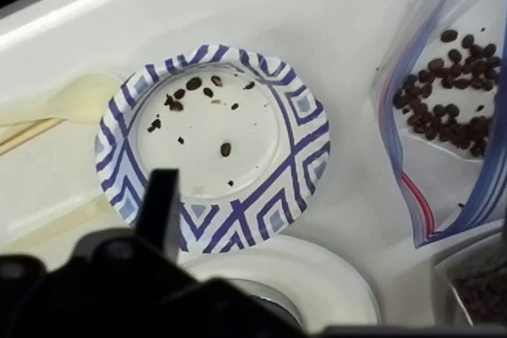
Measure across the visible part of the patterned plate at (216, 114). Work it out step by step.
Real size ≈ 14.5 cm
Opposite edges: (113, 98), (312, 193)
Apparent size = √((312 - 113)² + (193 - 98)²) = 221 px
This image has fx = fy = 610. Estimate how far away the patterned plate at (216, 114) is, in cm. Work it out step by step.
Depth = focal length × real size / apparent size = 610 × 14.5 / 221 = 40.0 cm
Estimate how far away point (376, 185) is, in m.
0.45
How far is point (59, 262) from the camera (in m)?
0.46
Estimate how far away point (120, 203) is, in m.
0.39
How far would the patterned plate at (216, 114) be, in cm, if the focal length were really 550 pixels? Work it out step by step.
Depth = focal length × real size / apparent size = 550 × 14.5 / 221 = 36.1 cm
